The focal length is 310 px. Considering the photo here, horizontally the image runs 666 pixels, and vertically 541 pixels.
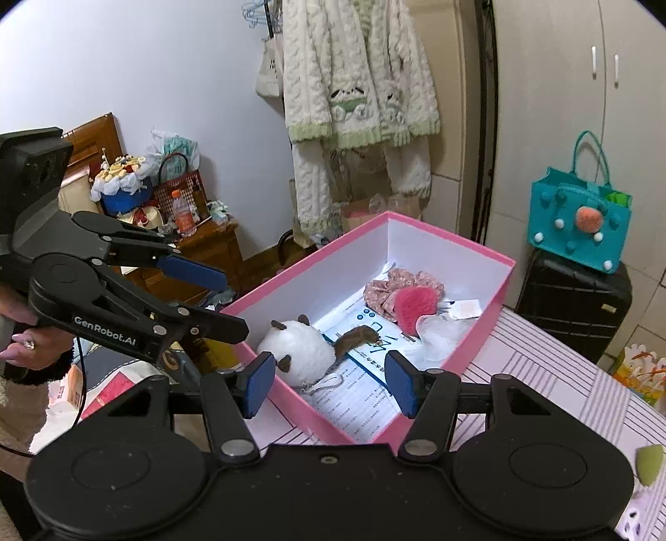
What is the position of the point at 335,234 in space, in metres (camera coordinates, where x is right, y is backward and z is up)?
(0.030, -1.303, 0.221)

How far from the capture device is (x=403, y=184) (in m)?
1.15

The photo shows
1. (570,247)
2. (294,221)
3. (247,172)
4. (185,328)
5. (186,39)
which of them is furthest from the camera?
(294,221)

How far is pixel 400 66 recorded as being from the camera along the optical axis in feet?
2.67

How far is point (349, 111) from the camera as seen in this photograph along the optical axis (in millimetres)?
797

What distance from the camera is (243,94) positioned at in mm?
1138

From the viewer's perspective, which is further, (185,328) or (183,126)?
(183,126)

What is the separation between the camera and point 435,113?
0.89 meters

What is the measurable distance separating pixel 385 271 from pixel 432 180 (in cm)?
87.5

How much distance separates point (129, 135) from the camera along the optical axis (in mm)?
930

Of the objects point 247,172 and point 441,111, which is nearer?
point 441,111

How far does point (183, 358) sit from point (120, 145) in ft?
2.84

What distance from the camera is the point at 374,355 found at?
353mm

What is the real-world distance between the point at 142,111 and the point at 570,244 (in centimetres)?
151.6

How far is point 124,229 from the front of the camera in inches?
7.70

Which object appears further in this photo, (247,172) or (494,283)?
(247,172)

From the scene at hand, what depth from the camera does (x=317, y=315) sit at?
1.364 feet

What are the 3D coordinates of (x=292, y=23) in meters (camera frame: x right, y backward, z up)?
(-0.099, -0.614, 0.723)

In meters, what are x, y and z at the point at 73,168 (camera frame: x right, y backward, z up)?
(-0.959, -0.806, 0.448)

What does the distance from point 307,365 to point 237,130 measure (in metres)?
1.25

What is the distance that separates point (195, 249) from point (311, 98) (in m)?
0.63

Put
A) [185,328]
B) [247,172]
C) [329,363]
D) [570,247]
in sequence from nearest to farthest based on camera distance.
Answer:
1. [185,328]
2. [329,363]
3. [570,247]
4. [247,172]

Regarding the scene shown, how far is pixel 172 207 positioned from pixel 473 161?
116.6cm
